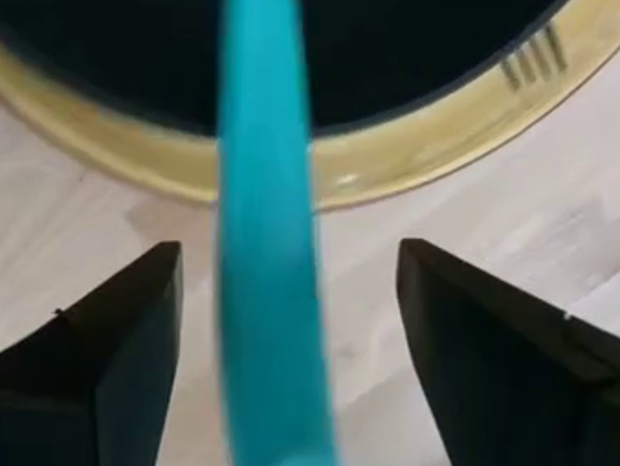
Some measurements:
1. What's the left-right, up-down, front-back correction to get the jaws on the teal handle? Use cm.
Left 0.3 cm / down 0.2 cm / back 1.2 cm.
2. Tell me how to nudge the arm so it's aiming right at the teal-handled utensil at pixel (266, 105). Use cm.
Left 0.4 cm / up 2.8 cm.
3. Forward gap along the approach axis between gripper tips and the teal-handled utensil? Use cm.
Around 0.7 cm.
